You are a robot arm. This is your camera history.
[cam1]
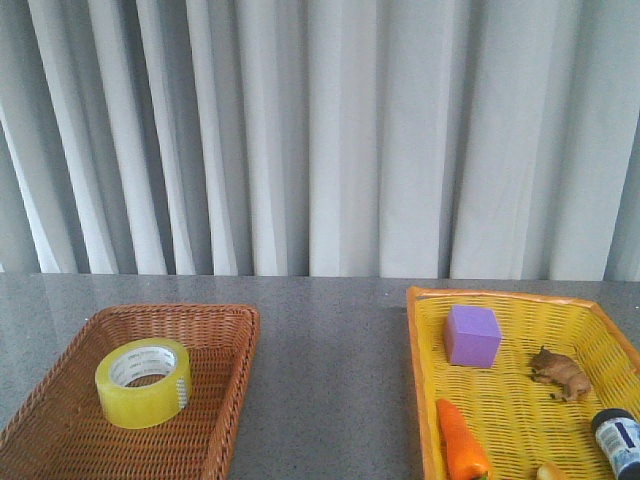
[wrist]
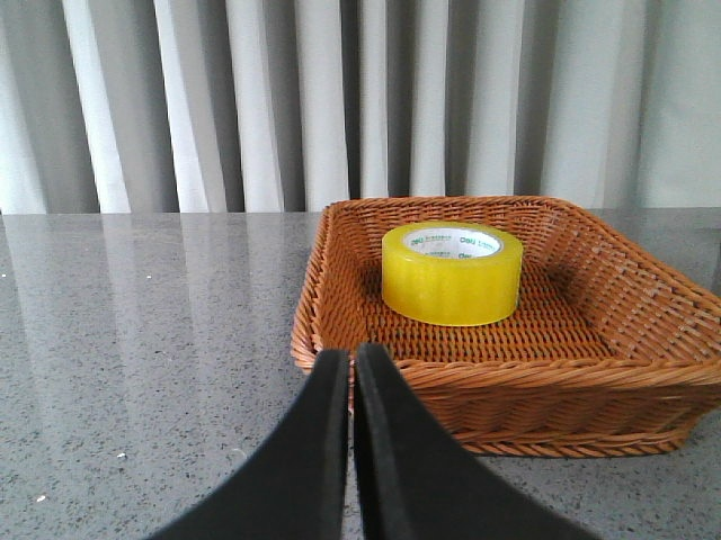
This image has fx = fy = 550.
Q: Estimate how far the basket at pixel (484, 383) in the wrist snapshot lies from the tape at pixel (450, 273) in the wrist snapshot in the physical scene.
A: approximately 5.9 inches
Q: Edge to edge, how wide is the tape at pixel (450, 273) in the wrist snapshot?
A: approximately 4.3 inches
